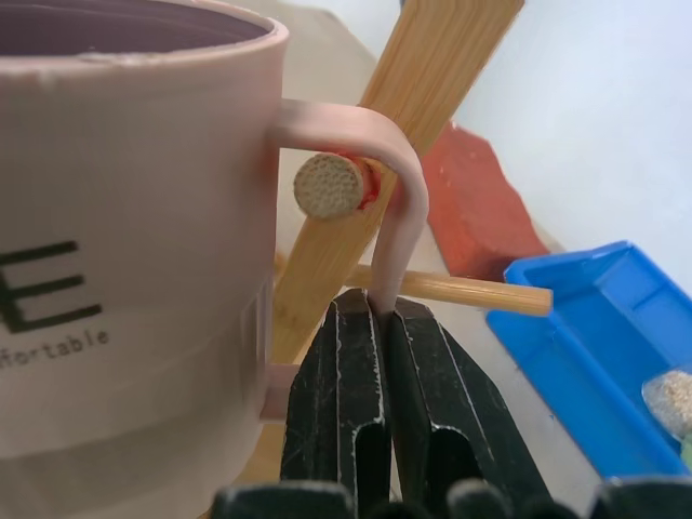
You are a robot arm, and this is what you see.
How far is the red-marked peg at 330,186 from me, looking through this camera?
73 millimeters
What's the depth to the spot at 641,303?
446 millimeters
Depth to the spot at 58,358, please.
61 millimeters
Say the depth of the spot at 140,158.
60 millimeters
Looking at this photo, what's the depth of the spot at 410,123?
106 millimeters
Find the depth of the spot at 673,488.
48 millimeters
